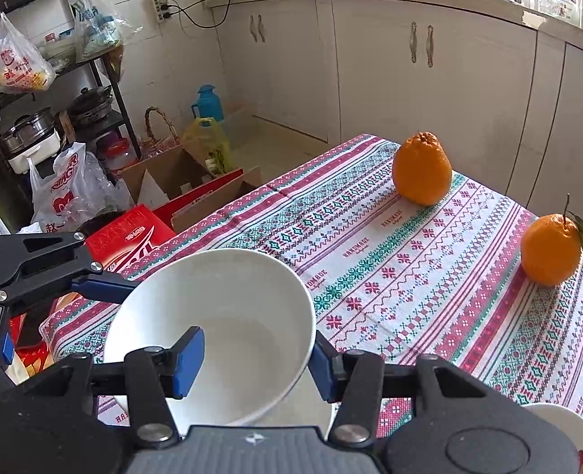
What distance is the red box @ 131,238 from the camera at? A rough figure will do. -> About 641 millimeters
What distance is the spot at pixel 254,127 from the camera at? A rough figure will do. -> About 1812 millimeters
What distance is the spot at pixel 53,70 from the camera at? A rough figure will do. -> About 867 millimeters
What distance is the spot at pixel 366,105 from the camera at? A rough figure will do. -> About 1225 millimeters
What distance is the spot at pixel 156,137 from the camera at? A rough figure will do. -> About 1548 millimeters
What distance is the spot at pixel 69,183 from the camera at? A rough figure will do. -> About 1033 millimeters
